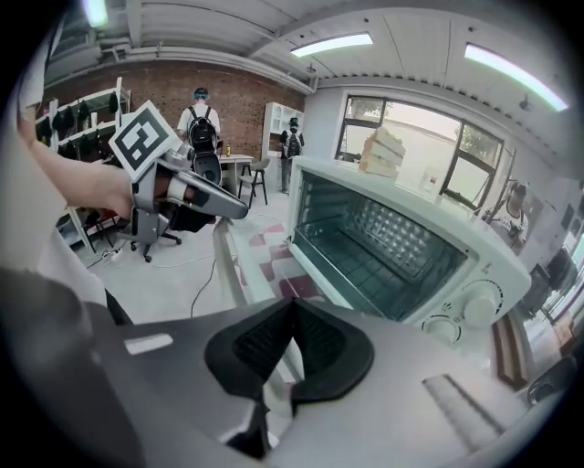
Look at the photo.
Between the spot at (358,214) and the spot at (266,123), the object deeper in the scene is the spot at (266,123).
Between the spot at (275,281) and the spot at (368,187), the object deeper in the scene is the spot at (275,281).
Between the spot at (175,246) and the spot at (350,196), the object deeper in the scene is the spot at (175,246).
